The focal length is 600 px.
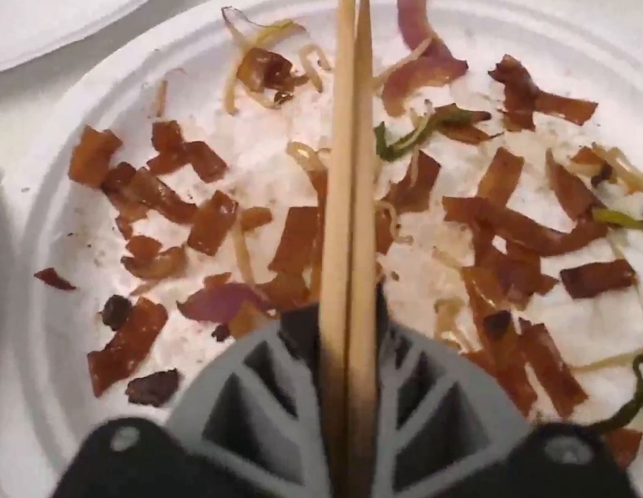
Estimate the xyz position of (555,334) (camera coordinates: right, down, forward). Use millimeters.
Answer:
(69, 26, 175)

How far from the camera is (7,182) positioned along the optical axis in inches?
7.36

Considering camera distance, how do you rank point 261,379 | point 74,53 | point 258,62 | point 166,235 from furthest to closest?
point 74,53
point 258,62
point 166,235
point 261,379

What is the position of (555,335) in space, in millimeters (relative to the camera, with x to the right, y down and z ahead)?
(70, 27, 175)

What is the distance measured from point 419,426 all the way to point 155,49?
0.19m

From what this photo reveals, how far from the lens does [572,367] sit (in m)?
0.17

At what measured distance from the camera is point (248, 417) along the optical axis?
95mm

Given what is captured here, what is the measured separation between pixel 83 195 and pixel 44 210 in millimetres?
15

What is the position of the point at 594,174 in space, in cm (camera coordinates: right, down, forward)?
(9.7, -2.5, 20.2)

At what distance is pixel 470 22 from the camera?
0.773ft

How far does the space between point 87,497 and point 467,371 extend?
58 mm

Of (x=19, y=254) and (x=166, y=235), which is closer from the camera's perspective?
(x=19, y=254)

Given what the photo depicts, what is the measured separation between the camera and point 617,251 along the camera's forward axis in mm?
187

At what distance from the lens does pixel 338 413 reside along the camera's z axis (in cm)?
10.7

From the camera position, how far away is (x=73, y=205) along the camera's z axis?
7.51 inches

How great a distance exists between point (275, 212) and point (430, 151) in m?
0.06

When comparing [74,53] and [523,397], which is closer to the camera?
[523,397]

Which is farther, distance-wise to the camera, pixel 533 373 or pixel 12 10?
pixel 12 10

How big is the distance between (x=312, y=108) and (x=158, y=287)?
3.58 inches

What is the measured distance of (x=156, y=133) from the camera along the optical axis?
0.21m

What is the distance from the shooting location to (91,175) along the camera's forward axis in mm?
197

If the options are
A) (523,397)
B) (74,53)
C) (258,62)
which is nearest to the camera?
(523,397)

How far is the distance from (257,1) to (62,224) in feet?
0.39
